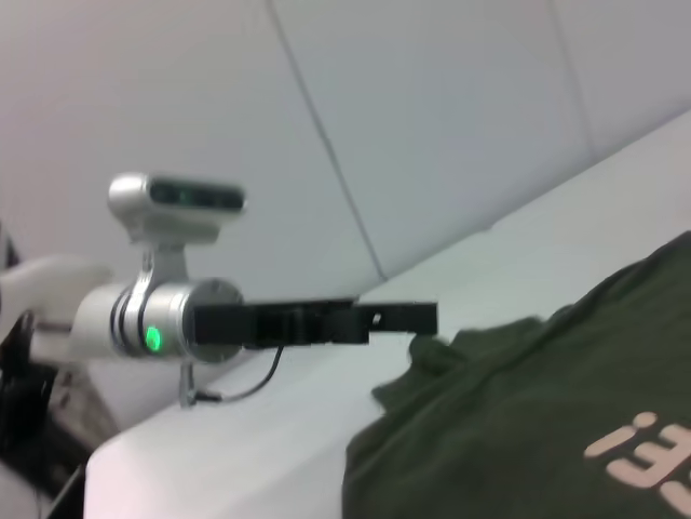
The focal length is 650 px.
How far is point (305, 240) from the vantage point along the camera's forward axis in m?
0.90

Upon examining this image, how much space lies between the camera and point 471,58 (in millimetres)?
921

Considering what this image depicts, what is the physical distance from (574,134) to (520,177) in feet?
0.35

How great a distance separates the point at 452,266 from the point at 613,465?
0.47 metres

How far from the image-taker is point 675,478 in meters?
0.38

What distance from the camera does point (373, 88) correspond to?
2.908ft

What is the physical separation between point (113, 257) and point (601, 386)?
602mm

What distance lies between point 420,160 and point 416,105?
76 millimetres

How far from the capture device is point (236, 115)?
2.750ft

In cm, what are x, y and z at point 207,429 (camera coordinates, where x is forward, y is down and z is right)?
(72.8, 18.6, -15.9)

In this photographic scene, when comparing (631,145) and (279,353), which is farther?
(631,145)

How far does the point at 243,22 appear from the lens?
81.7cm

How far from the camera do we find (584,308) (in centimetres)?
58.1

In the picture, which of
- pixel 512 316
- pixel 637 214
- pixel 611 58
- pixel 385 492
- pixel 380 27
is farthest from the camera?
pixel 611 58

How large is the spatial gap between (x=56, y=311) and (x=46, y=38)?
0.41m

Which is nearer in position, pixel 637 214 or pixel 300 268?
pixel 637 214

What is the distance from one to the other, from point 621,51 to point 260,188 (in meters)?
0.58

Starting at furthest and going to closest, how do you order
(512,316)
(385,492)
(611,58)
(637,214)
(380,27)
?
(611,58), (380,27), (637,214), (512,316), (385,492)

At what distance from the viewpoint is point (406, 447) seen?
0.52m

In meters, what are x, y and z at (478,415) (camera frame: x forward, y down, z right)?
(0.513, 0.120, 0.099)

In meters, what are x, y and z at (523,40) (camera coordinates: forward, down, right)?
(0.938, -0.315, 0.244)

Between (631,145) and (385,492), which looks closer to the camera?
(385,492)

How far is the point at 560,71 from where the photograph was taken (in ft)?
3.17
